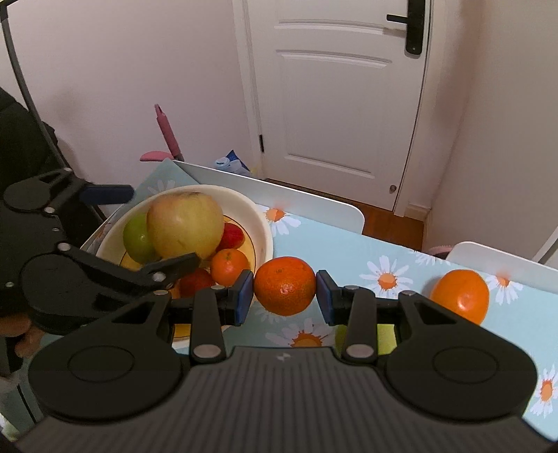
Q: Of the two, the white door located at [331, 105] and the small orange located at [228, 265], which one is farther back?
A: The white door.
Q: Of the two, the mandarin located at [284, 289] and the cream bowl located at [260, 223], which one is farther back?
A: The cream bowl.
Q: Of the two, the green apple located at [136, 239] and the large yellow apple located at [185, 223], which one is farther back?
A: The green apple.
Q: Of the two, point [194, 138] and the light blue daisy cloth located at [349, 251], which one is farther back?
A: Point [194, 138].
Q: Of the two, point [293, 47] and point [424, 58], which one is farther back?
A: Point [293, 47].
